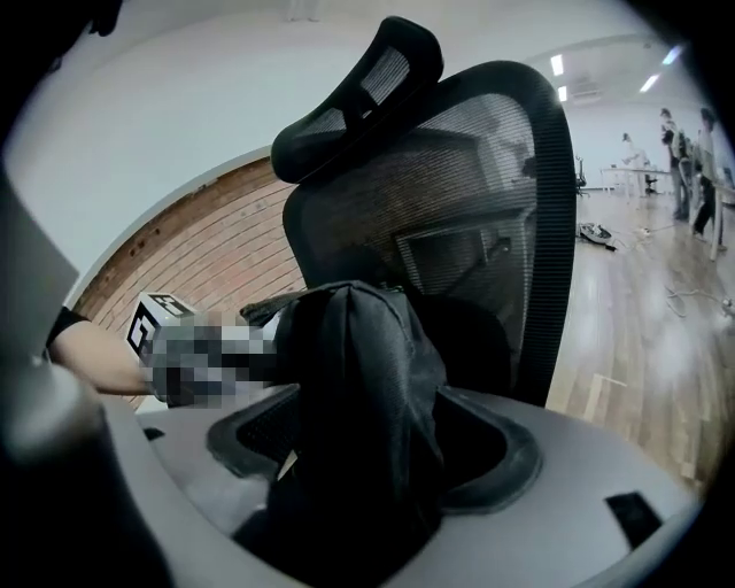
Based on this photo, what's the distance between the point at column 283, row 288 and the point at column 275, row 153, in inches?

Approximately 27.1 in

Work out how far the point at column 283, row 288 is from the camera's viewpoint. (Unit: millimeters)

Approximately 852 mm

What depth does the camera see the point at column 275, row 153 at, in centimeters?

Approximately 26.6 cm

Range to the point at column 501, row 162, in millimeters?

Approximately 133 mm

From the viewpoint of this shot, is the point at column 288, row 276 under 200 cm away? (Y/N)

Y

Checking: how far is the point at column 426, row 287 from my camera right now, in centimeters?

Approximately 23.7 cm

